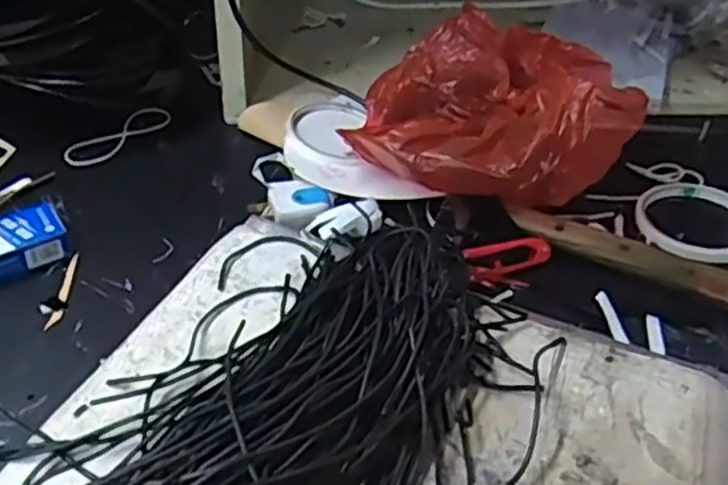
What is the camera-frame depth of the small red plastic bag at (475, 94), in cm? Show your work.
Edge pixels: (382, 72), (618, 158)
Real size parallel to the image plane ≈ 19.4 cm
Size in pixels = sqrt((618 - 382)^2 + (158 - 72)^2) = 251 px
Focal length ≈ 750 px
Depth = focal length * real size / size in pixels = 750 * 19.4 / 251 = 58.0 cm
